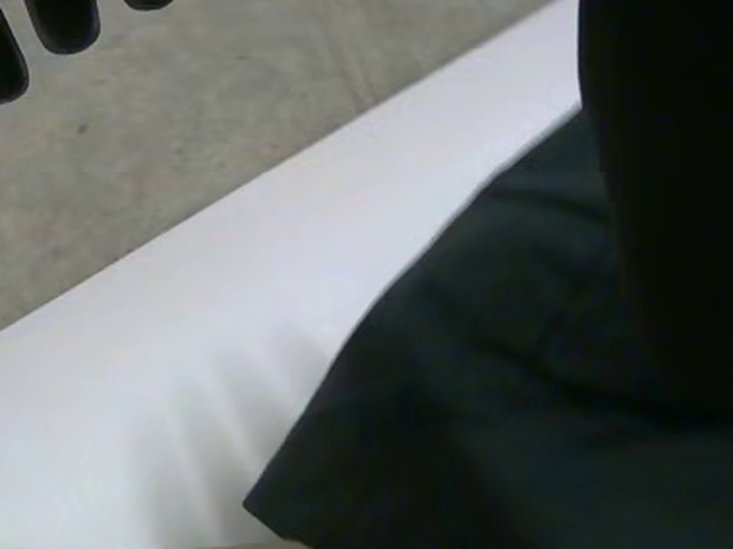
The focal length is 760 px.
From the camera, the spot at (343, 161) is more distant than the spot at (55, 437) by 6.1 in.
The distance between the lens and the spot at (64, 403) is 17.0 in.
For the spot at (366, 107) versus the spot at (403, 184), the deeper object is the spot at (366, 107).
